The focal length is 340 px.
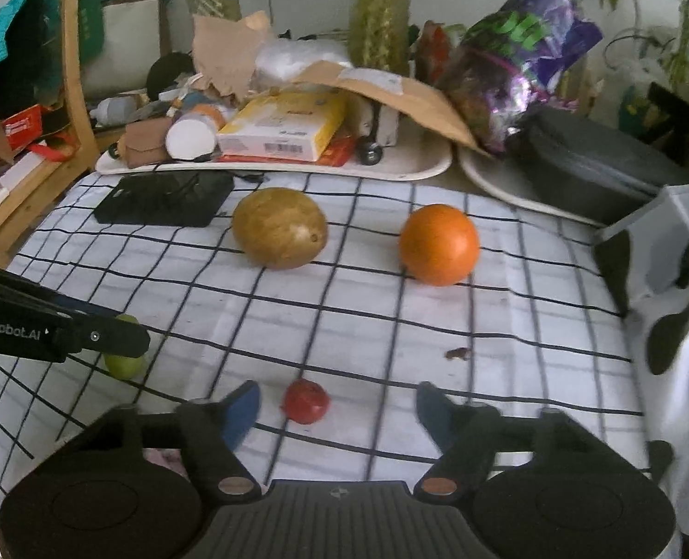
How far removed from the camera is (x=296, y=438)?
0.161 metres

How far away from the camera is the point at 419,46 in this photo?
592 millimetres

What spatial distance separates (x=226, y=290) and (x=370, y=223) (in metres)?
0.118

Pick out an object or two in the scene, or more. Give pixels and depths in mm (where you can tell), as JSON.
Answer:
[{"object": "cow-print fabric box", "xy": [667, 269]}, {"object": "small red fruit", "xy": [306, 401], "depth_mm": 159}, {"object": "orange", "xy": [439, 244], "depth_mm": 195}, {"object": "yellow-brown mango", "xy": [279, 228], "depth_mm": 203}, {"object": "black power bank", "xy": [165, 200], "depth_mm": 286}, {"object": "cluttered white tray", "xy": [417, 165], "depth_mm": 310}]

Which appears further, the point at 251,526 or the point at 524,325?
the point at 524,325

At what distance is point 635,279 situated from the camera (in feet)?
0.654

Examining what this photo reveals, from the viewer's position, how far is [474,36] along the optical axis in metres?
0.268

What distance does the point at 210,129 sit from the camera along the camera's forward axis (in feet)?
1.006

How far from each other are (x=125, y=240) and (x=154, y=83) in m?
0.639

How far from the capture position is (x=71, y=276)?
23.8cm

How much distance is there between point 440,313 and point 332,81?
0.206 m

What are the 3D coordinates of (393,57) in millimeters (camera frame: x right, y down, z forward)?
(59, -264, 347)

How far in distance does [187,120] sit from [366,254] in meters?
0.228

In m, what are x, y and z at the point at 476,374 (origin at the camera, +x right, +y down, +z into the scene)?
(0.075, 0.053, 0.180)

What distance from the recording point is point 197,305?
217 mm

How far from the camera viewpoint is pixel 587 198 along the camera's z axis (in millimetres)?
232

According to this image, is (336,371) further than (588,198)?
No

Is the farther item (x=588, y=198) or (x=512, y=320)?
(x=588, y=198)
